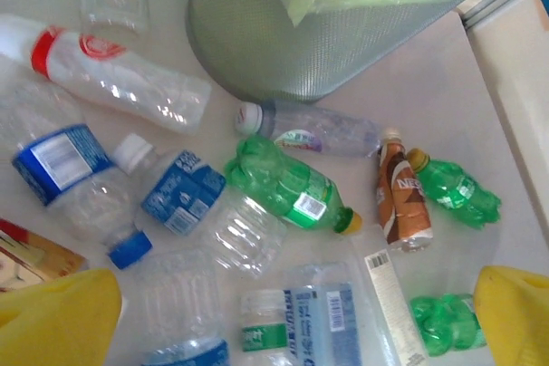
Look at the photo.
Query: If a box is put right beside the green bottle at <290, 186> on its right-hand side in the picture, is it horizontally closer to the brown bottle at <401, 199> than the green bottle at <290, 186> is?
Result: yes
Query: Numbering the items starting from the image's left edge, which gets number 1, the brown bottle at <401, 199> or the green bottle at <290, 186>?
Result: the green bottle
